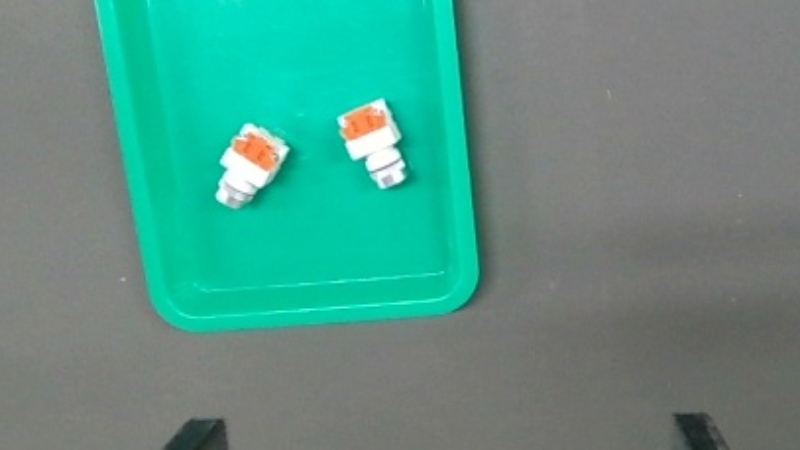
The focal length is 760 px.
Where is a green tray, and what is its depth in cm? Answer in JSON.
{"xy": [284, 4], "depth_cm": 58.5}
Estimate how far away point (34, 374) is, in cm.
65.3
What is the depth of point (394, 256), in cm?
62.0
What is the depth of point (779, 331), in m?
0.623
